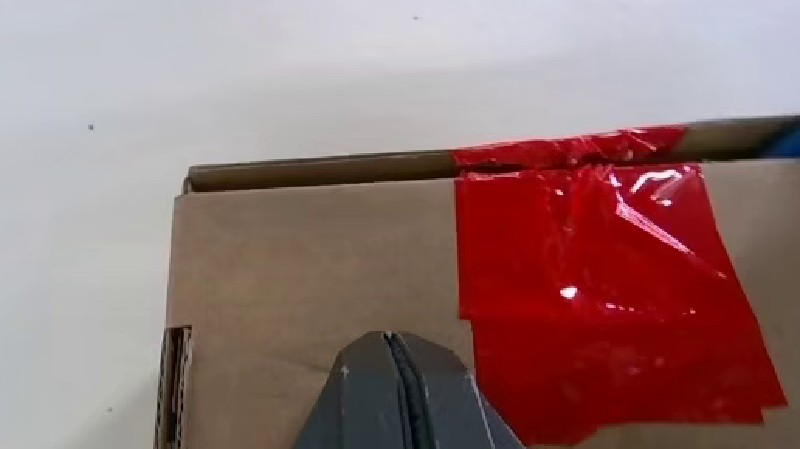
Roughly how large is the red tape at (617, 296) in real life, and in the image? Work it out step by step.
Real size: about 4.7 cm
Edge pixels: (461, 316), (738, 282)
Apparent size = sqrt((738 - 461)^2 + (316 - 282)^2) = 279 px
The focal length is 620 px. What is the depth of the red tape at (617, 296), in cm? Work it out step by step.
Distance from the camera = focal length * real size / apparent size = 620 * 4.7 / 279 = 10.4 cm
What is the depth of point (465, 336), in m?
0.101
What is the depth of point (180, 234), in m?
0.111
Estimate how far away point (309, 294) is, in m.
0.105
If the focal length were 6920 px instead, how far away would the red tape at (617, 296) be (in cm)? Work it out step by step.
Distance from the camera = focal length * real size / apparent size = 6920 * 4.7 / 279 = 116.6 cm
